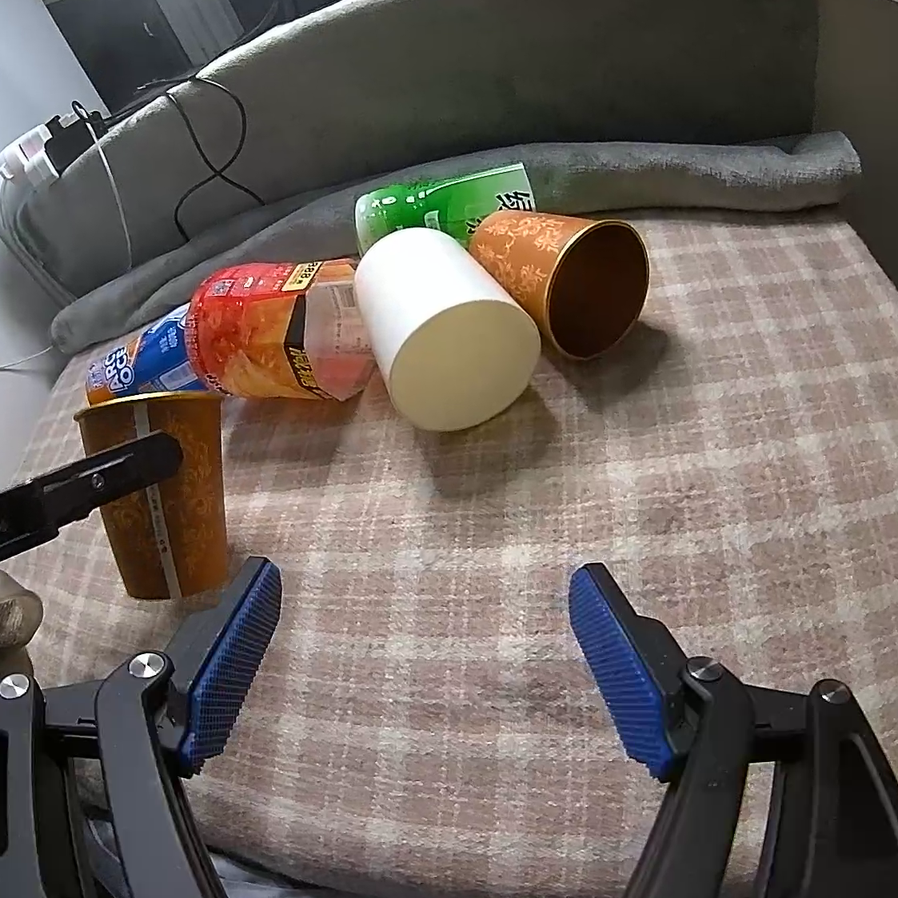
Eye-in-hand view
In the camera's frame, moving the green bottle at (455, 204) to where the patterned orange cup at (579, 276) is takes 6.7 centimetres to the right, 5.6 centimetres down and 2.8 centimetres back.
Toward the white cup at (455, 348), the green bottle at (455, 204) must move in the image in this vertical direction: down.
